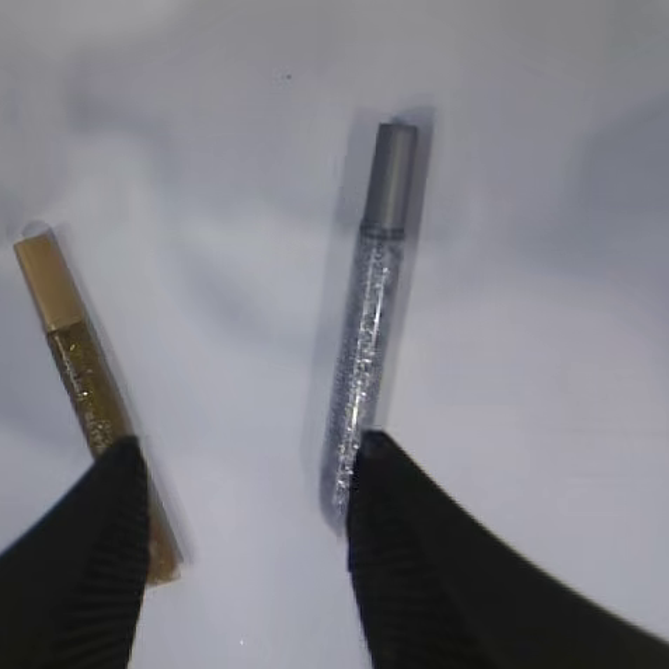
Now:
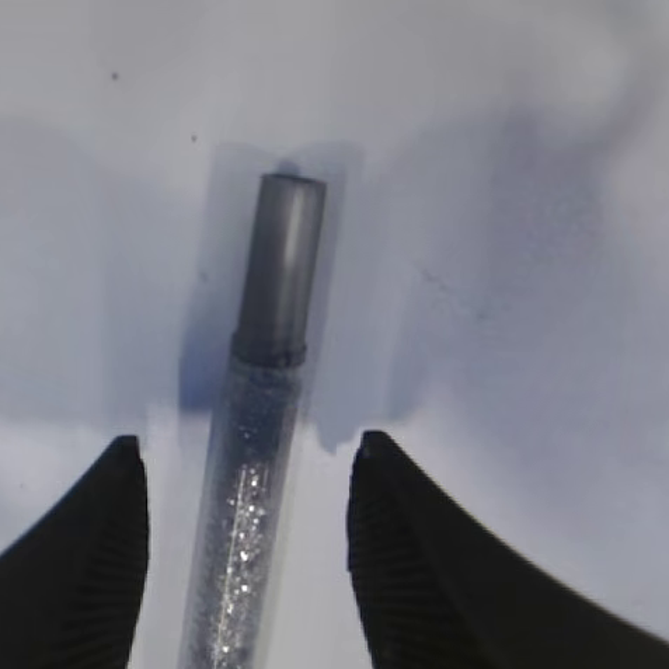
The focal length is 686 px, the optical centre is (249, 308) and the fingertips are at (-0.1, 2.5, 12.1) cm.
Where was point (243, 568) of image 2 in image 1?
[369, 320]
